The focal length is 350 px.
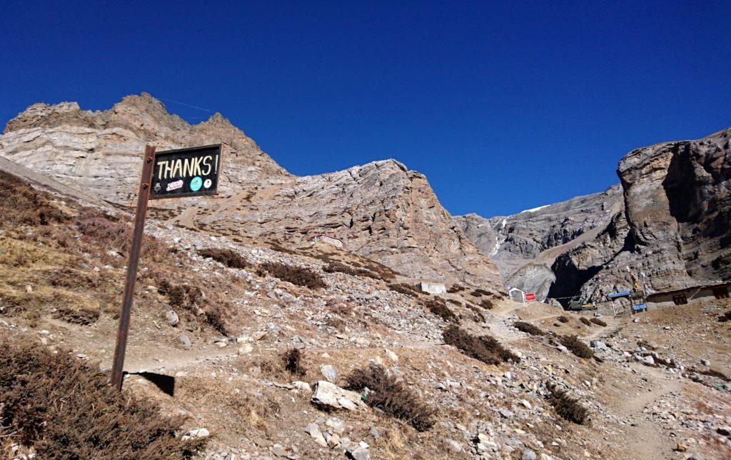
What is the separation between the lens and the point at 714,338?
2608cm

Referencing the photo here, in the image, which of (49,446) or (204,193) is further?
(204,193)

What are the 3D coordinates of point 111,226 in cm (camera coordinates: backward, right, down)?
(-1566, -1128, -14)

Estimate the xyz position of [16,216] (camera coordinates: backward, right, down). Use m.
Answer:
(-12.17, -12.07, -0.48)

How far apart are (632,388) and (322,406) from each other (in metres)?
16.2

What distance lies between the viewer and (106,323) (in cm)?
873

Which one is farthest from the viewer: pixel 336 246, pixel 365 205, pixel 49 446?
pixel 365 205

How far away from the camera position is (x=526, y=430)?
9.26 meters

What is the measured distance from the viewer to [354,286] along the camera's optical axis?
2264cm

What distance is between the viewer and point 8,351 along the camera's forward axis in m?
4.75

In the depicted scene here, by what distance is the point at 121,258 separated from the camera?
12.8 metres

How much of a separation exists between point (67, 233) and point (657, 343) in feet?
123

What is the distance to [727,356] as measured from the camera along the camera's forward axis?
76.4 feet

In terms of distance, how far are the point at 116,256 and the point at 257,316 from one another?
5.56 meters

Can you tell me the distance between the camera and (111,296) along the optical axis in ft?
32.5

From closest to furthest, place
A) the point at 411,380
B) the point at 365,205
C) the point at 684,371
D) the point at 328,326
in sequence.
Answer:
the point at 411,380, the point at 328,326, the point at 684,371, the point at 365,205

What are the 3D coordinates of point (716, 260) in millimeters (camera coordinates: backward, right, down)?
(-75938, 75632, 6540)

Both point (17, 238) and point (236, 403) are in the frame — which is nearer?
point (236, 403)

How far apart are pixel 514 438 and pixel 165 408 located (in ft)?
25.5

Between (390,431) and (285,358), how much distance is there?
10.5 feet

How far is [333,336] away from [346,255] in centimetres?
4648

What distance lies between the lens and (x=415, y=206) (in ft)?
260

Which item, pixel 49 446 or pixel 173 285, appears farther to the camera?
pixel 173 285
